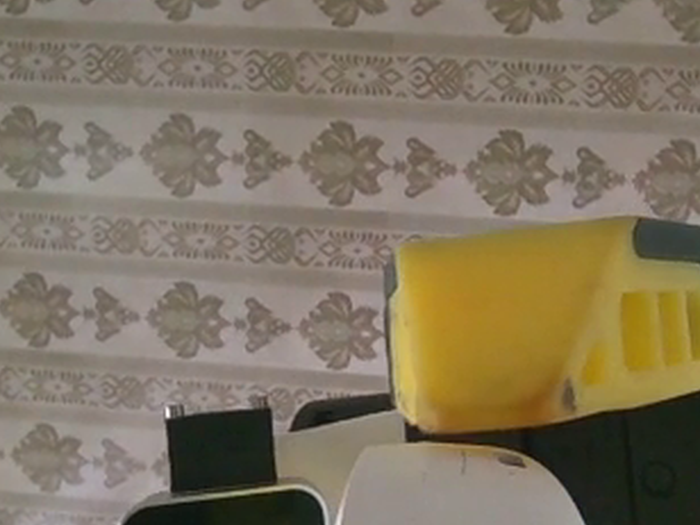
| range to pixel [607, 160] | 0.691 m |
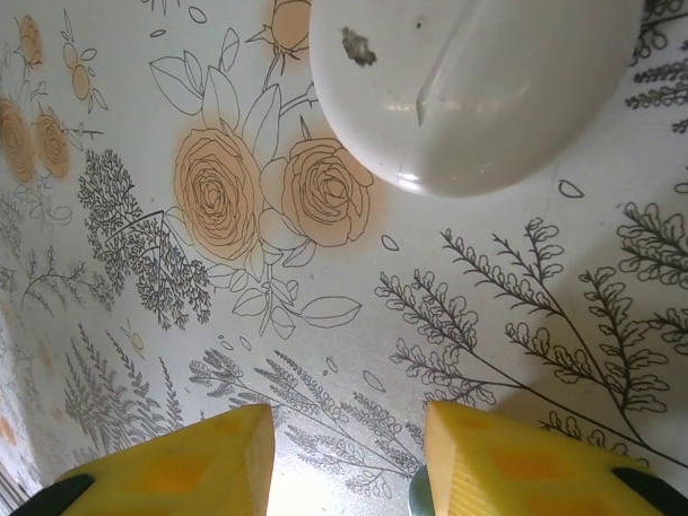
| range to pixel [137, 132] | 0.145 m |
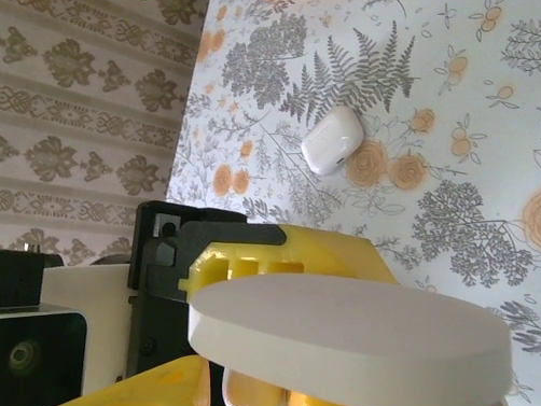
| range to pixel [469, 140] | 0.297 m |
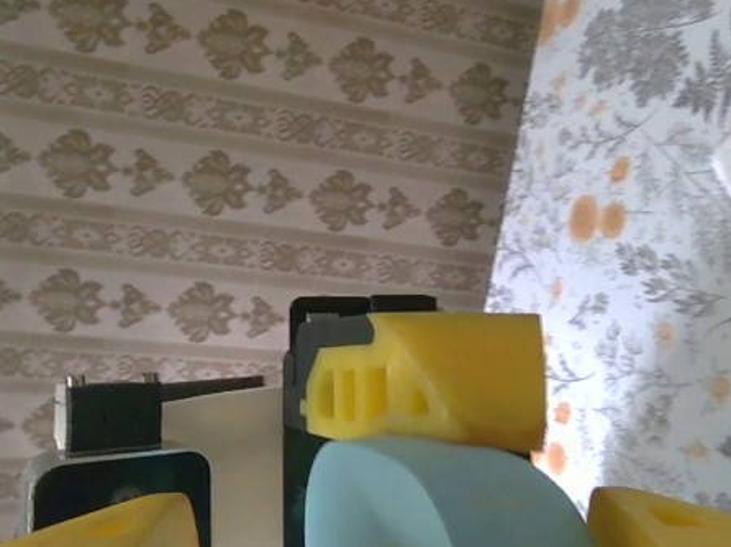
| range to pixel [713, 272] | 0.389 m |
